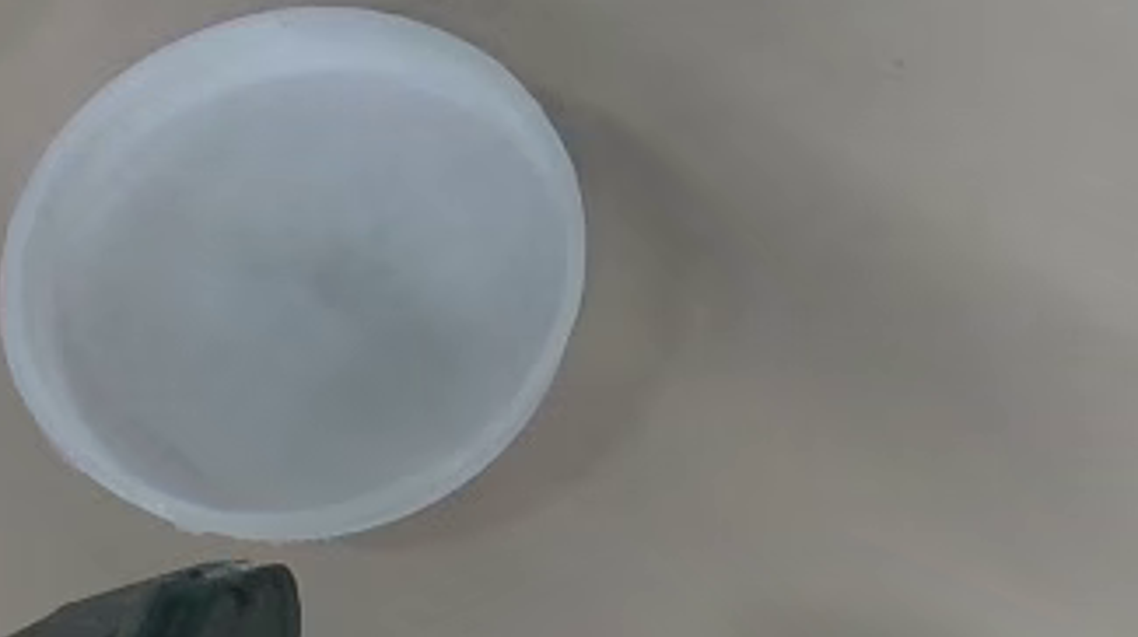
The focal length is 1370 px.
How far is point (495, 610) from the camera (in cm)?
13.8
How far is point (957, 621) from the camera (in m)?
0.14
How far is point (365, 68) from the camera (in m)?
0.16
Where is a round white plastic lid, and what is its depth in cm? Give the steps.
Pixel: (292, 267)
Endpoints: (1, 276), (583, 276)
Apparent size = 583 − 1 = 582 px
Physical size ≈ 6.5 cm
Distance = focal length × physical size ÷ apparent size = 1370 × 6.5 ÷ 582 = 15.3 cm
